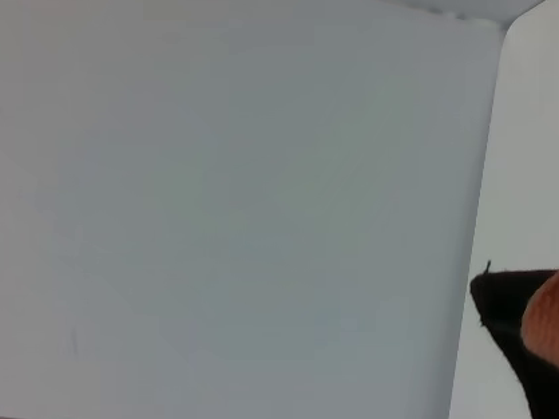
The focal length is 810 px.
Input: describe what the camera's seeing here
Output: Most of the view is a plain pale grey surface, with a lighter white panel or surface along the right side. A black piece with a rounded orange-pink part pokes in at the lower right edge. Nothing else distinct stands out.
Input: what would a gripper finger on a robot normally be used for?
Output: Grasping and holding objects.
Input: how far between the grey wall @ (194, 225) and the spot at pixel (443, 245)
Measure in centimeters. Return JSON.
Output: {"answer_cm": 22.8}
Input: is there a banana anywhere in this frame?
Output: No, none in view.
